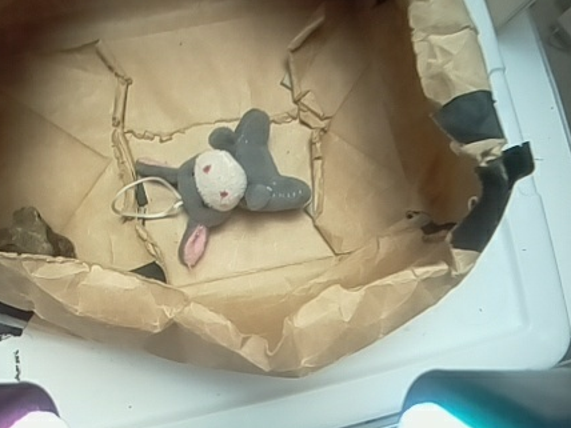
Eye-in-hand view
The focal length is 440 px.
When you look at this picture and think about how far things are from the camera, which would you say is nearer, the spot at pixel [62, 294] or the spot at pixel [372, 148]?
The spot at pixel [62, 294], by the look of it.
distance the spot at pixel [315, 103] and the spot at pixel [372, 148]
About 4.4 cm apart.
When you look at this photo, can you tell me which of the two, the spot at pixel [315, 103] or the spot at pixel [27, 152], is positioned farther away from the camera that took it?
The spot at pixel [315, 103], it's more distant.
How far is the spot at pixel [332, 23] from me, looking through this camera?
I'd estimate 28.2 cm.
